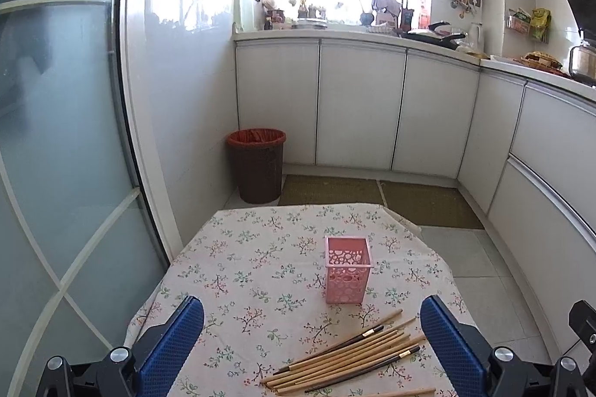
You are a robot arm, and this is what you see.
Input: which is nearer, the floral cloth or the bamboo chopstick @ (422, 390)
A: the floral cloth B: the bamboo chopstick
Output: B
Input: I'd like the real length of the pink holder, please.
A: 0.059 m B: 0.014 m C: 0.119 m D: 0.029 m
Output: C
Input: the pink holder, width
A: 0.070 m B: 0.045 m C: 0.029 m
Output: A
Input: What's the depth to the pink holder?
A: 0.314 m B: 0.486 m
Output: B
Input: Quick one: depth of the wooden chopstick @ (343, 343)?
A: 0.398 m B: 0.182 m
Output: A
